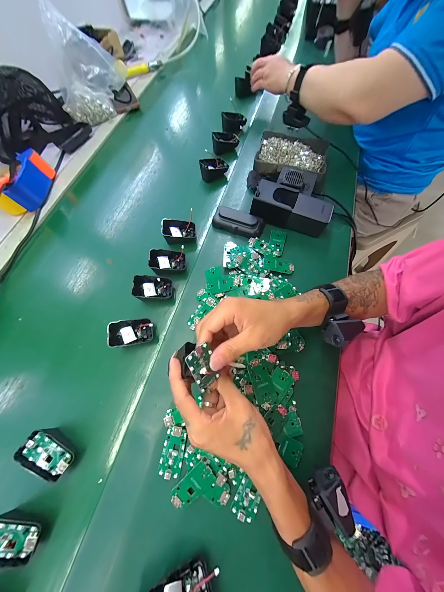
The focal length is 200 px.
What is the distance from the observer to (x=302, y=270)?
1.335ft

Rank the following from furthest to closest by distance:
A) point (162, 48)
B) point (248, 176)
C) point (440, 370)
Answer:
point (162, 48) > point (248, 176) > point (440, 370)

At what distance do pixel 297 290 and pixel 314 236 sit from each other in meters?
0.14

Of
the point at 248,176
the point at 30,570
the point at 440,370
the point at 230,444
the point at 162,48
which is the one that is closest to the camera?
the point at 230,444

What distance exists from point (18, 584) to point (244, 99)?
115.1 cm

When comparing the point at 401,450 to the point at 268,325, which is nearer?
the point at 268,325

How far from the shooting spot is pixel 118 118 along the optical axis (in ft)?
2.13

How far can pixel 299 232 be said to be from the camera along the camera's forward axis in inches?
17.29

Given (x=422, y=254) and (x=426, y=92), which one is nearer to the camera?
(x=422, y=254)

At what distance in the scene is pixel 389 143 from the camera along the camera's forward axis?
0.52m

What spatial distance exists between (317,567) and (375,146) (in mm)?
798

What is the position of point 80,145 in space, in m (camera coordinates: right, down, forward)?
(-0.416, -0.441, 0.599)

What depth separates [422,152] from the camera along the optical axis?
0.50 m

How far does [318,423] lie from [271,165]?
0.51 meters

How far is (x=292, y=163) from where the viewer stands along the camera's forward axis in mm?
490

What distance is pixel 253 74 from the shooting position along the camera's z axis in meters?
0.55

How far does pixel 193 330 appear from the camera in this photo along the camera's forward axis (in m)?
0.36

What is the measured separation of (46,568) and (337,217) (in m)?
0.75

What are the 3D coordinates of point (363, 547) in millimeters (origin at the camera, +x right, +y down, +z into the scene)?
(351, 623, 505)

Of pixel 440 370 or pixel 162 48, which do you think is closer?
pixel 440 370

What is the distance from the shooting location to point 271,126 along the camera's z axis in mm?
576

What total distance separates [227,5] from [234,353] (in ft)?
5.86

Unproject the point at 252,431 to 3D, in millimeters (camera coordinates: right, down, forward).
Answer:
(32, 142, 214)
